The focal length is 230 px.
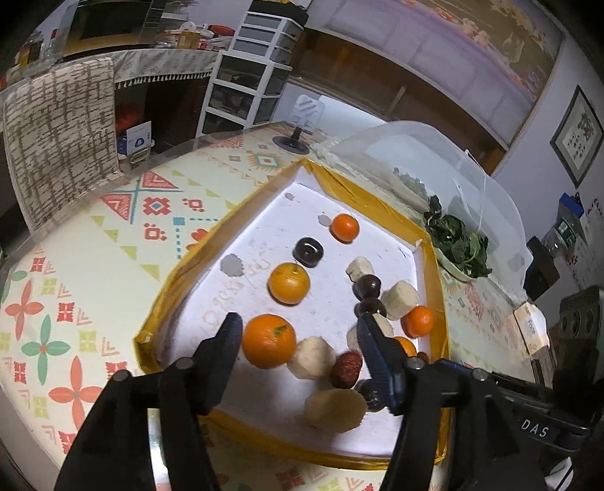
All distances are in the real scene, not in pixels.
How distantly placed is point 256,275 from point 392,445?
191 mm

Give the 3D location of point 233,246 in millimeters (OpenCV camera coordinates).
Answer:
(-63, 1, 209)

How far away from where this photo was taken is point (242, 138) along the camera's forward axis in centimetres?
39.3

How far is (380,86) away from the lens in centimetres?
118.3

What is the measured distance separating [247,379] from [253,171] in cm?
27.4

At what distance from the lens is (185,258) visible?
0.133 meters

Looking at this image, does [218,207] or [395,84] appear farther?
[395,84]

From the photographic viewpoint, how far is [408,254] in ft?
1.081

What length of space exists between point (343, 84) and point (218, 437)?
67.06 inches

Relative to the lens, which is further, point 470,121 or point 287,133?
point 470,121

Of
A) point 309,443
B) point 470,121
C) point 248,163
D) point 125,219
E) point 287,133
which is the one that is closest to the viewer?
point 309,443

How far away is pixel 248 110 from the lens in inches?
46.40

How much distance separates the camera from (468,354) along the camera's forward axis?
0.780 feet

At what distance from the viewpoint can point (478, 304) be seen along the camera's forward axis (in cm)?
34.5

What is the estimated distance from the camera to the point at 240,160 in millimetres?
333

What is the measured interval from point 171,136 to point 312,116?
4.496ft

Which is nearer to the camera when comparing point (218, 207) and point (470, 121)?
point (218, 207)

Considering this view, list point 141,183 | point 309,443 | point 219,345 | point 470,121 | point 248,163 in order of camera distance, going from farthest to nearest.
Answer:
point 470,121 → point 248,163 → point 141,183 → point 309,443 → point 219,345

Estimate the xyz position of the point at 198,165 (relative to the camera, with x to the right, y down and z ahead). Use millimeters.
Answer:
(-141, -111, 285)

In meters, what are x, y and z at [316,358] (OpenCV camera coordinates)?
(0.010, 0.077, 0.145)

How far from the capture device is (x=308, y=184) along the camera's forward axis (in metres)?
0.335

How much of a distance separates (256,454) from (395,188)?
20.24 inches

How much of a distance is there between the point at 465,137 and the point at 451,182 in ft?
3.404
